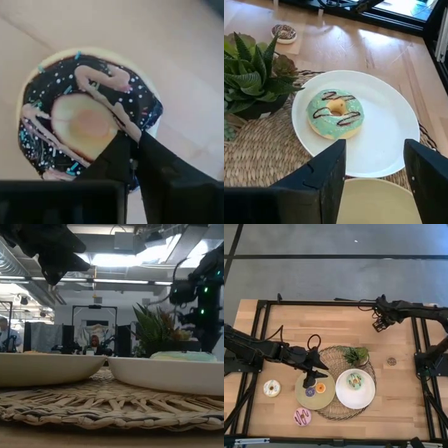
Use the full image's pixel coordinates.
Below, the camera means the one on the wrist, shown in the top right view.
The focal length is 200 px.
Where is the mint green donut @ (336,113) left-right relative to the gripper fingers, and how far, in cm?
Probably 4.0 centimeters left.
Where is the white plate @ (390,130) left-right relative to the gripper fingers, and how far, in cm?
Probably 4.4 centimeters right.
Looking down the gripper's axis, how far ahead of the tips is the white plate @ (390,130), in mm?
208 millimeters along the approach axis.
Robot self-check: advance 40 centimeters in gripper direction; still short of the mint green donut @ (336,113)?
No
